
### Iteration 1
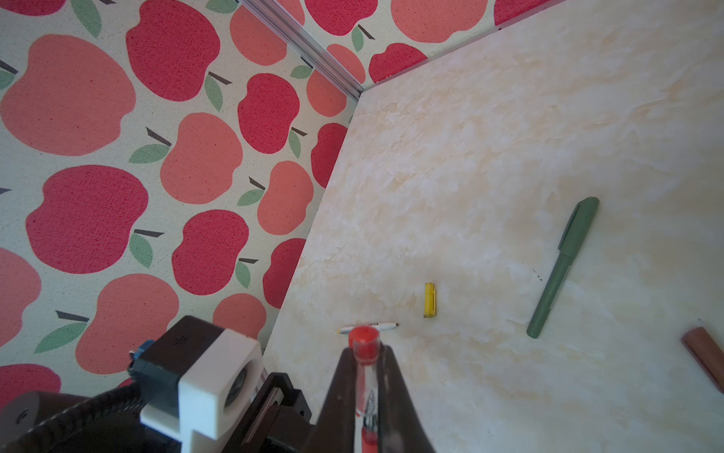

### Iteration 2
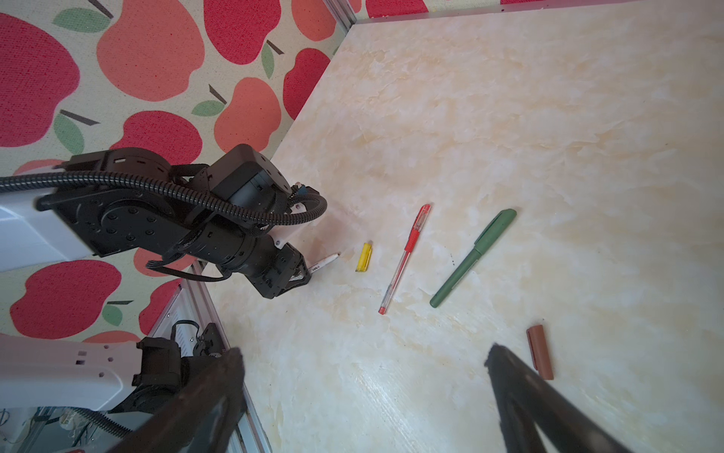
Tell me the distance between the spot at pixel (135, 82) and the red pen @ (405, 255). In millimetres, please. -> 577
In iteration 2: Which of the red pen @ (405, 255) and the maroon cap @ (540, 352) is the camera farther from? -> red pen
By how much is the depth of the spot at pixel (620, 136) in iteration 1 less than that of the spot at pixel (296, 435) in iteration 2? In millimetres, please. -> 89
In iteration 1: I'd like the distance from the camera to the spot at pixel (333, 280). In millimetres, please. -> 515
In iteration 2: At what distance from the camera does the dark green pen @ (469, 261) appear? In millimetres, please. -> 292
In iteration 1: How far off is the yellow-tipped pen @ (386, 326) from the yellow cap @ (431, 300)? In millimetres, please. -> 84
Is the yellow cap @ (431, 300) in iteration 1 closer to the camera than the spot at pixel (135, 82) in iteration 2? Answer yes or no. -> yes
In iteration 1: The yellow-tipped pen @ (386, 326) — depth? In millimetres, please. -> 374
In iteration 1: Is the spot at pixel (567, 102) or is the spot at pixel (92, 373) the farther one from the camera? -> spot at pixel (92, 373)
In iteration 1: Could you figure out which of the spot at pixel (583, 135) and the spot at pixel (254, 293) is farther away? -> spot at pixel (254, 293)
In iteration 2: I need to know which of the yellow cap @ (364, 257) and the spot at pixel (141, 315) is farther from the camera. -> spot at pixel (141, 315)
